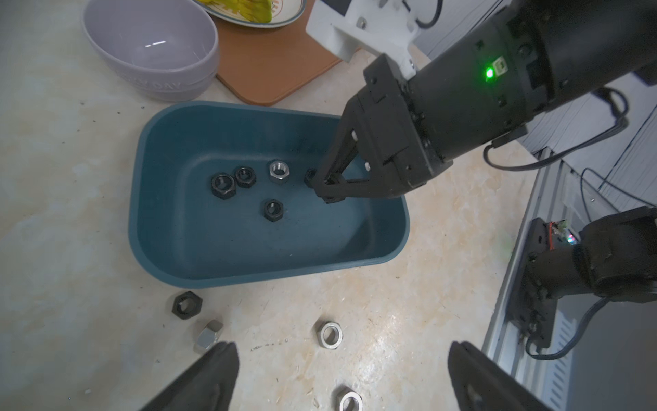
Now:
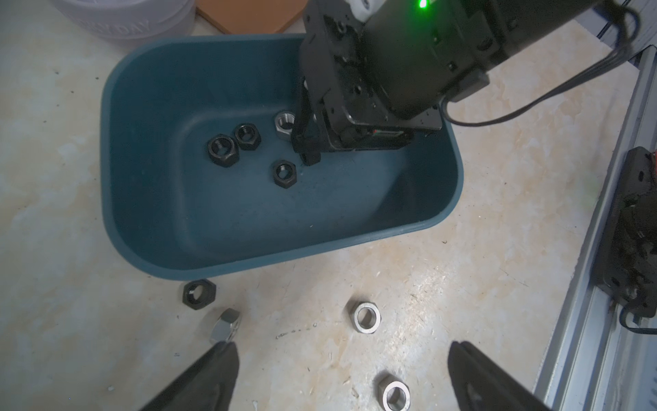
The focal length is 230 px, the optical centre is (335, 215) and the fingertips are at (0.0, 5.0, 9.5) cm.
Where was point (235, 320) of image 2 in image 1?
[218, 331]
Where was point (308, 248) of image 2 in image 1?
[288, 271]
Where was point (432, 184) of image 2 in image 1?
[388, 229]
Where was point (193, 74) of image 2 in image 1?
[211, 126]
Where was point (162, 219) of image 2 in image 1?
[164, 236]
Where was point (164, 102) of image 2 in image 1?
[182, 143]
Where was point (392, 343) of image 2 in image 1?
[350, 359]
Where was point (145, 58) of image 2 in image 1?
[181, 111]
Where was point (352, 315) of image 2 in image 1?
[319, 332]
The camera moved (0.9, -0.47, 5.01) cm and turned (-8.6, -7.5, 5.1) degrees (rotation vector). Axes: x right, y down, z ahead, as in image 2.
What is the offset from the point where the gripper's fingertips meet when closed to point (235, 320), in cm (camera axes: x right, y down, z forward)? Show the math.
Match in image 1: (218, 331)
Lens distortion: small
Without the rotation = (218, 331) rotated by (8.6, 7.5, -5.1) degrees = (267, 293)
Parallax in x = 267 - 235 = 32 px
Pixels from centre = 267 - 335 = -68 px
Depth = (focal length * move right - pixels from centre * move ahead) / parallax = (230 * 0.9 - (-68) * 5.01) / 32 = (207 - (-340.68)) / 32 = 547.68 / 32 = 17.1 cm
Right of the camera ≈ -7.5 cm
Down from the camera ≈ 7.3 cm
Offset = (right, down, depth) - fingertips = (-7.5, 7.3, 17.1) - (0.0, 5.0, 9.5) = (-7.5, 2.3, 7.6) cm
Between the fingers? no
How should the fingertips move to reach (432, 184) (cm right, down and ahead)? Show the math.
Match in image 1: (388, 229)
Lens distortion: small
Without the rotation = (388, 229) rotated by (8.6, 7.5, -5.1) degrees = (421, 188)
Parallax in x = 421 - 432 = -11 px
Pixels from centre = 421 - 335 = 86 px
Depth = (focal length * move right - pixels from centre * move ahead) / parallax = (230 * 0.9 - 86 * 5.01) / (-11) = (207 - 430.86) / (-11) = -223.86 / (-11) = 20.4 cm
Right of the camera = (x - centre x) * depth / focal length = (432 - 335) * 20.4 / 230 = 8.6 cm
Down from the camera = (y - centre y) * depth / focal length = (184 - 215) * 20.4 / 230 = -2.7 cm
Offset = (right, down, depth) - fingertips = (8.6, -2.7, 20.4) - (0.0, 5.0, 9.5) = (8.6, -7.7, 10.9) cm
Between the fingers? no
